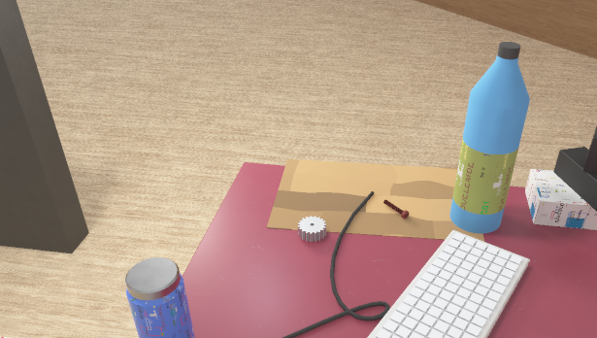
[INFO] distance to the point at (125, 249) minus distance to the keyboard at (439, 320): 1.367 m
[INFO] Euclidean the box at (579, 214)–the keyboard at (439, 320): 0.352 m
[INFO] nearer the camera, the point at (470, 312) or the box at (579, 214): the point at (470, 312)
